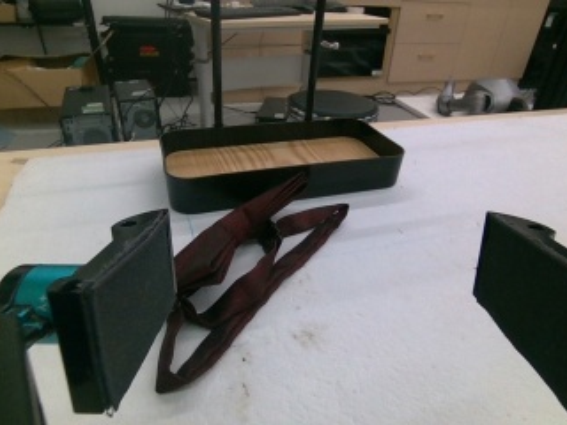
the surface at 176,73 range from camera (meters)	2.690
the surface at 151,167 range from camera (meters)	0.351
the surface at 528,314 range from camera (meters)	0.081
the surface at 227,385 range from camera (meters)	0.171
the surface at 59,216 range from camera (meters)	0.278
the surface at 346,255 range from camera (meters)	0.253
